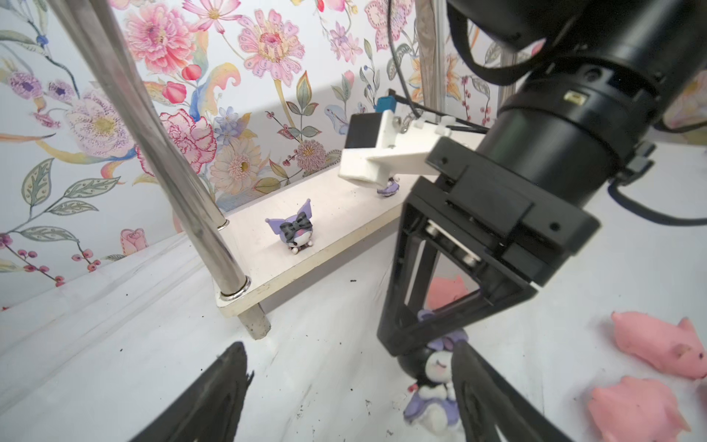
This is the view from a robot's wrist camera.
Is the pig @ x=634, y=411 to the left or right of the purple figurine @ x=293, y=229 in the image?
right

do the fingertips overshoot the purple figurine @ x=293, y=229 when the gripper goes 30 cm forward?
Yep

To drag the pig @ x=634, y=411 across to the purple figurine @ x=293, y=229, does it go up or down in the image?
up

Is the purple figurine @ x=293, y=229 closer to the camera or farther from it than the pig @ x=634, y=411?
farther

